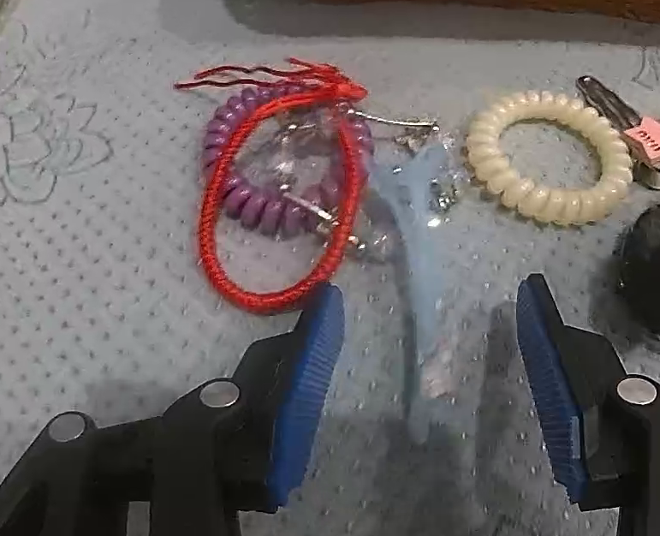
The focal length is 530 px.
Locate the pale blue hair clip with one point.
(422, 257)

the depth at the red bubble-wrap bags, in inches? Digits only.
Not found

